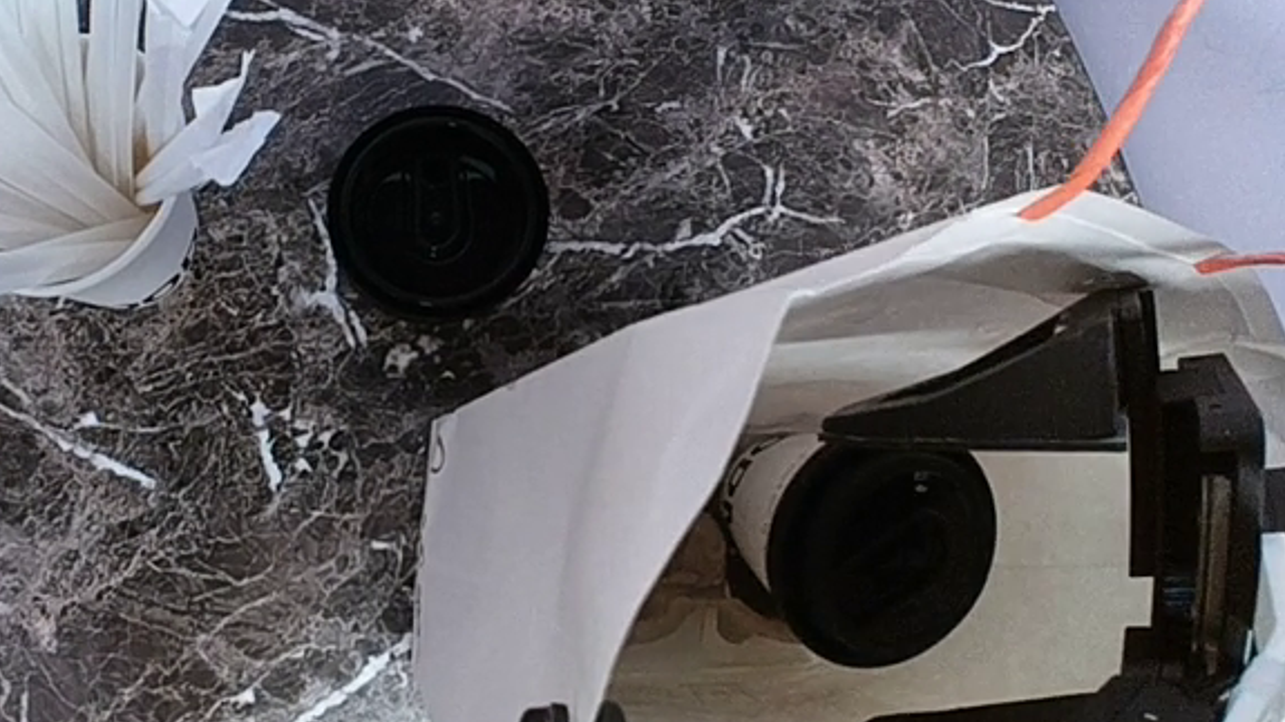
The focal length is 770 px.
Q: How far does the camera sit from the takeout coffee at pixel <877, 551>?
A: 23.0 cm
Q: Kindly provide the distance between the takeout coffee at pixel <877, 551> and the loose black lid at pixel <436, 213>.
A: 21.6 cm
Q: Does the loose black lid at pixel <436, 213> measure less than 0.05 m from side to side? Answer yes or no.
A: no
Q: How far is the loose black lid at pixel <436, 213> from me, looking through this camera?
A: 31.8 cm
